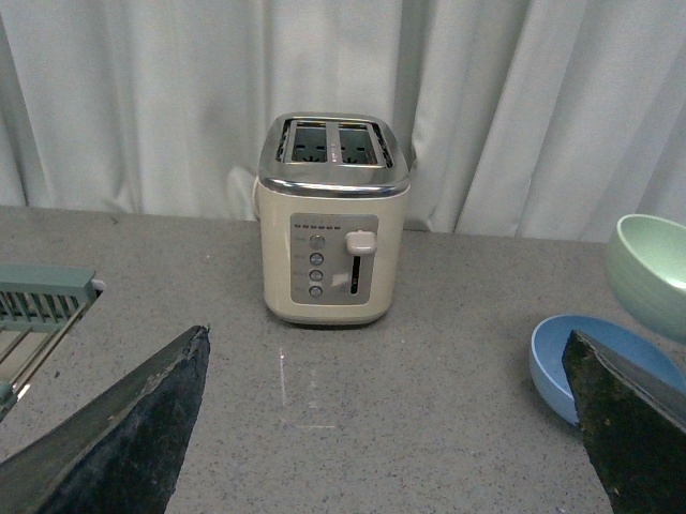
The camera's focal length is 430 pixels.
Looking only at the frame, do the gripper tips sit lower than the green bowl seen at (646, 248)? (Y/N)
Y
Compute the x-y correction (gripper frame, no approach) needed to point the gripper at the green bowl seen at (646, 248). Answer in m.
0.29 m to the right and 0.13 m down
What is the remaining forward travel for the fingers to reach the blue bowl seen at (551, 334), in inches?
11 in
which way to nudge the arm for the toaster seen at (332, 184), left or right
left
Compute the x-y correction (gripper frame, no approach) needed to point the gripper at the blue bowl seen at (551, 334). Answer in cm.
21 cm to the right and 22 cm down
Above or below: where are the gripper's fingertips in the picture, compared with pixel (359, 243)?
below
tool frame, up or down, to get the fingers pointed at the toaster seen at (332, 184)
down
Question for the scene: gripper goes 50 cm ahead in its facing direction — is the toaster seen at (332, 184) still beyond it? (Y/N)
N
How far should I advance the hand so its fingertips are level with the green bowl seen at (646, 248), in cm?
29 cm
